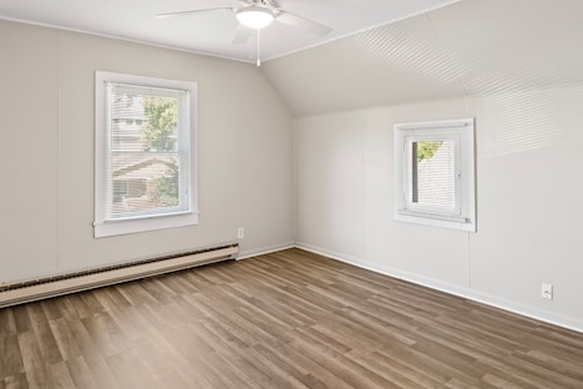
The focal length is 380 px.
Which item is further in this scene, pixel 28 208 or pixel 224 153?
pixel 224 153

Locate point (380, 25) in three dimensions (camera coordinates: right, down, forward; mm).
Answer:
(822, -1561, 3427)

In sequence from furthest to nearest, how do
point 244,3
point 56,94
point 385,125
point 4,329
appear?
point 385,125 > point 56,94 > point 4,329 > point 244,3

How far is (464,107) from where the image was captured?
3.73 meters

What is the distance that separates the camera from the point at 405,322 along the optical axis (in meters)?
3.28

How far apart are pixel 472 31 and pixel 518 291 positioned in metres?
2.29

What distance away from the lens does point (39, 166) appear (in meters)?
3.62

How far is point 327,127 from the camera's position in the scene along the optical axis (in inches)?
204

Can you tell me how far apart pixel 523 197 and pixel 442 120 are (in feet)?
3.51

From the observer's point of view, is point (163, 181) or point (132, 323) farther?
point (163, 181)

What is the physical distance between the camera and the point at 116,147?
4.07 metres

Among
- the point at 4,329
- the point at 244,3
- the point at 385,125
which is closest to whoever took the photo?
the point at 244,3

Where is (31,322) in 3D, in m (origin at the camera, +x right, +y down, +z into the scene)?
(-2.18, 1.07, 3.25)

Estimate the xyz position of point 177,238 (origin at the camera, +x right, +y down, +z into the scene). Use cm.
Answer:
(-137, 52, 459)

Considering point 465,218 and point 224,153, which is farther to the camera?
point 224,153

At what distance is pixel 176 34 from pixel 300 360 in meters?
3.25

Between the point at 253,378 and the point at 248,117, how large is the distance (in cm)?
347

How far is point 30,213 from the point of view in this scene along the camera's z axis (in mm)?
3598

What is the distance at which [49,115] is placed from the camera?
3.64 metres

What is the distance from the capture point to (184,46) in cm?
428

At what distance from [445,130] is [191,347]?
10.3 ft

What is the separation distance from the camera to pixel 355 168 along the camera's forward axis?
4.84 m

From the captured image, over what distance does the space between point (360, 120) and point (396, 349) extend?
2.80 m
